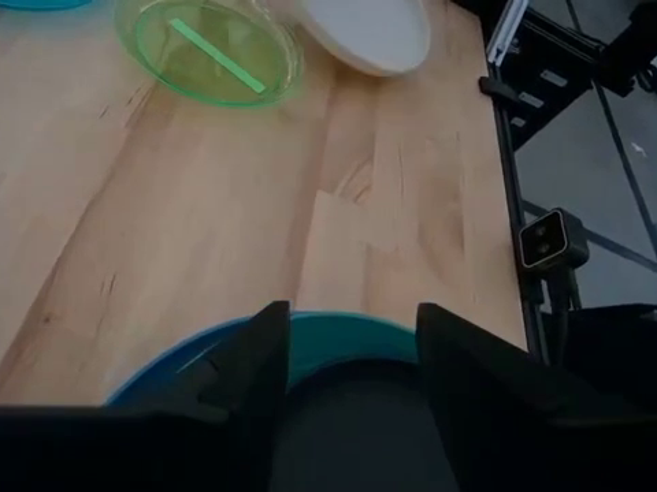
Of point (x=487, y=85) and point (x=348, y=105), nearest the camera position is point (x=348, y=105).
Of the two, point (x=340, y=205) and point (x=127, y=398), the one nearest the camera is point (x=127, y=398).
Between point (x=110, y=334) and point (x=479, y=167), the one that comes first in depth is point (x=110, y=334).
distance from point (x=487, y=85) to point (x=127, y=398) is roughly 21 inches
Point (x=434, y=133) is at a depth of 18 inches.
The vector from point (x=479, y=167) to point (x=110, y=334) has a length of 15 inches.
